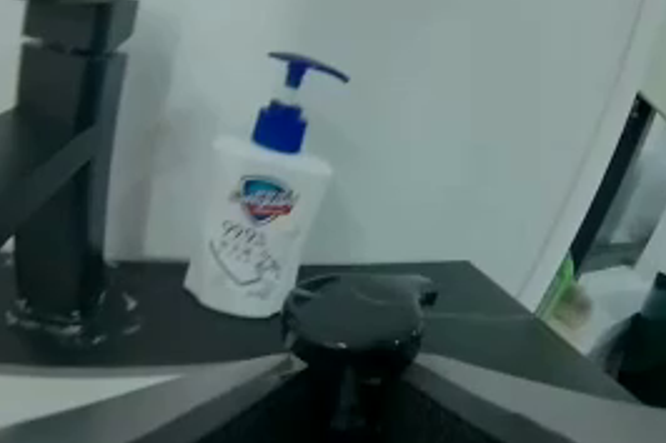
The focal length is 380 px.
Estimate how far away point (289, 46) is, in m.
0.262
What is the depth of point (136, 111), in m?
0.230
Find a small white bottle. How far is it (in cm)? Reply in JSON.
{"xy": [269, 186], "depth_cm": 22.1}
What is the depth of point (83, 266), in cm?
18.2
